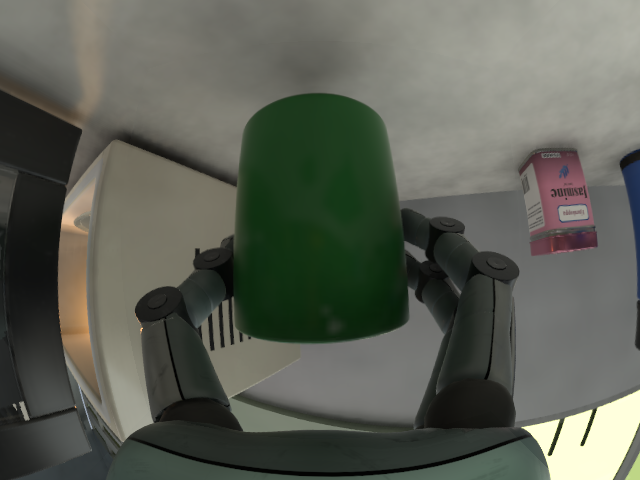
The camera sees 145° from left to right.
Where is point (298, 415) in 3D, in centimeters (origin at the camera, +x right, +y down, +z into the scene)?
(-5.5, 44.7, 53.7)

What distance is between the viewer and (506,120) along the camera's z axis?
0.16 m

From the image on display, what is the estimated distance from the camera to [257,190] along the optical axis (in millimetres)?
89

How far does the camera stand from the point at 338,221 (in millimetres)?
81

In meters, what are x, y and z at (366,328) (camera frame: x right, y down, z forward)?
(0.015, 0.028, 0.077)

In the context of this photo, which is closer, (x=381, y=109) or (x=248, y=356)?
(x=381, y=109)

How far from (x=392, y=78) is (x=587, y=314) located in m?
0.62

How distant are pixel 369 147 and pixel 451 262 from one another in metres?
0.05

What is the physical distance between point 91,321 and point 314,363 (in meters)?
0.51

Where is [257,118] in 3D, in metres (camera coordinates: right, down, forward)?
(-0.027, -0.052, 0.097)

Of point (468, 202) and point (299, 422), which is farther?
point (299, 422)

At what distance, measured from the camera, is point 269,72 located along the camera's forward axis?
13.1cm

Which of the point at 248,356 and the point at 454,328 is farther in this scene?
the point at 248,356

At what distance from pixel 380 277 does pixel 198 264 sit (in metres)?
0.07

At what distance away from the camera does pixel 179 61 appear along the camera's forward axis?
0.352 feet

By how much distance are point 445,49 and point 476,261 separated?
0.12 m

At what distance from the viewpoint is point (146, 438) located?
0.03 m

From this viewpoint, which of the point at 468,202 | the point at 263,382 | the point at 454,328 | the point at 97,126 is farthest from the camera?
the point at 263,382

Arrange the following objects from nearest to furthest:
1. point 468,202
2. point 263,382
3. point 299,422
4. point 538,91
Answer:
1. point 538,91
2. point 468,202
3. point 299,422
4. point 263,382

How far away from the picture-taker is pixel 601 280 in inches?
11.79

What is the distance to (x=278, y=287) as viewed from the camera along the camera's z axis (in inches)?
3.11

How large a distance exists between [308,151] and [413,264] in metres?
0.07

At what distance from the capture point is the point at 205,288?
9.1cm
